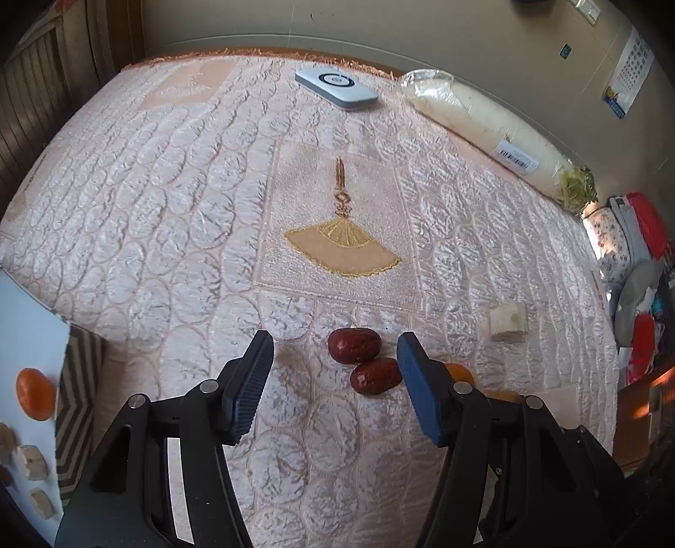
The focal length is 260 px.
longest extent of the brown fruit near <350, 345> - 2.7 cm
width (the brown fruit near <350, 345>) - 1.8 cm
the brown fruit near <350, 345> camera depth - 12.6 cm
